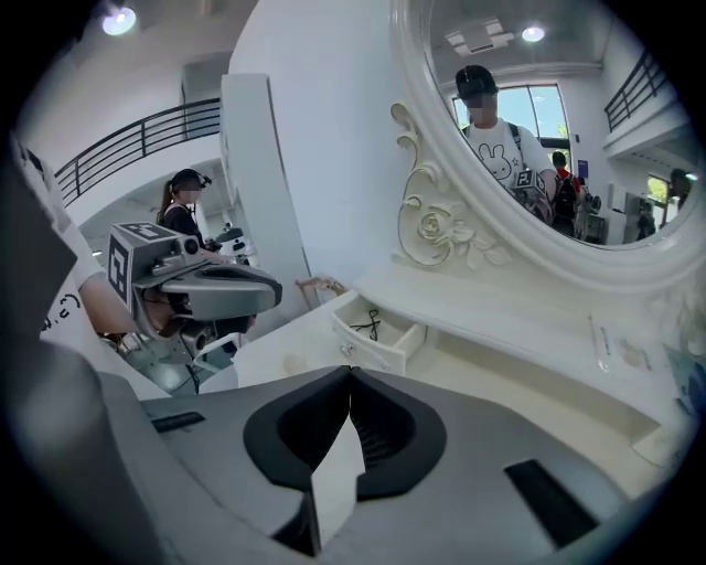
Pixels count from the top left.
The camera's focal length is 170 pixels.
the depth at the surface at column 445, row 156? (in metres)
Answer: 0.192 m
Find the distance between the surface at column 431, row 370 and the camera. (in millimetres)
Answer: 227 mm
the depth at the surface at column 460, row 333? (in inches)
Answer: 7.0 in
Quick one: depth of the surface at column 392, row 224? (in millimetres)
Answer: 395 mm
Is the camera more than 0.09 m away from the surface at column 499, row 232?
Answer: yep
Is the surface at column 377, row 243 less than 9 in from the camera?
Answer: nope
